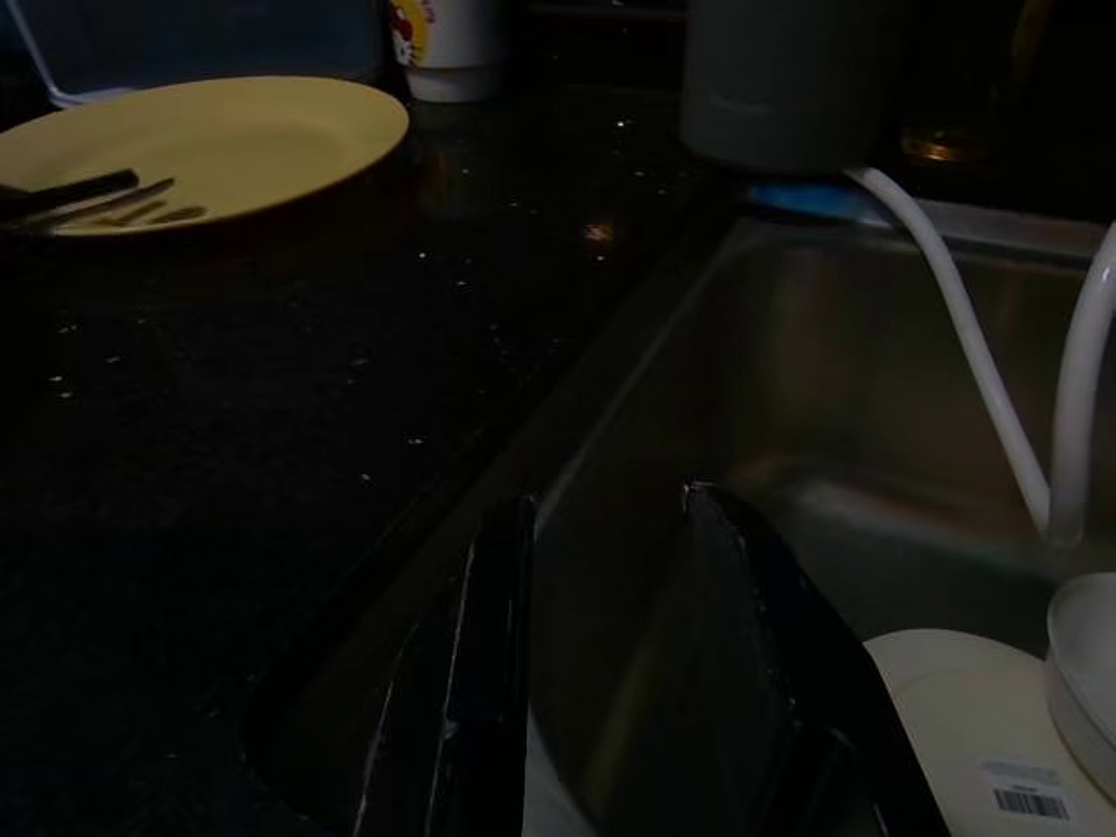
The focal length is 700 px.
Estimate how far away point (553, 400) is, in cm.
22.4
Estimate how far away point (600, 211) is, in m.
0.33
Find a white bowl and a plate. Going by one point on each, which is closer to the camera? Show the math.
White bowl: at (1083, 609), depth ≈ 33.5 cm
Plate: at (246, 147), depth ≈ 38.5 cm
Depths: 33.5 < 38.5
Answer: white bowl
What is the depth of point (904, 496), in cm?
41.9
